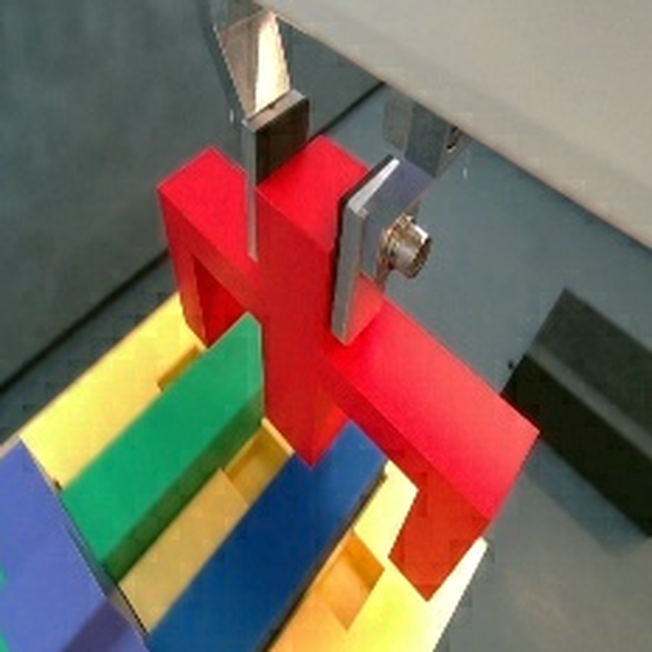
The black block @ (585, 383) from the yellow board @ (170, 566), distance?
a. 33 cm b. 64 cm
a
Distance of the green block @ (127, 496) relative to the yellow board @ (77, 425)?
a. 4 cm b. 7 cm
b
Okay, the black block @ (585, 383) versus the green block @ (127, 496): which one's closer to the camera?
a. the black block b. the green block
b
